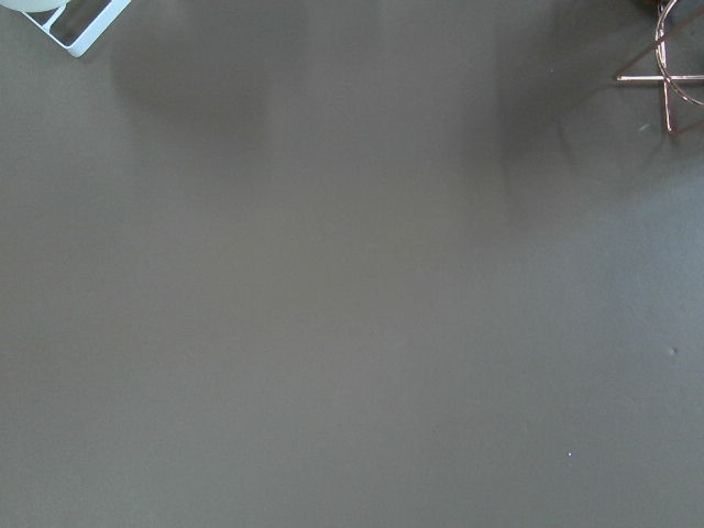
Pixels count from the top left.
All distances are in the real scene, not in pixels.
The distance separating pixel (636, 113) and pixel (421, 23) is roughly 0.176 metres.
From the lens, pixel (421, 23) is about 0.384 metres away.
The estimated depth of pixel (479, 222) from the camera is 0.378 metres.
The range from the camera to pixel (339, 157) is 0.378 metres.
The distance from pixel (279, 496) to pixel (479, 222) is 0.245 metres.
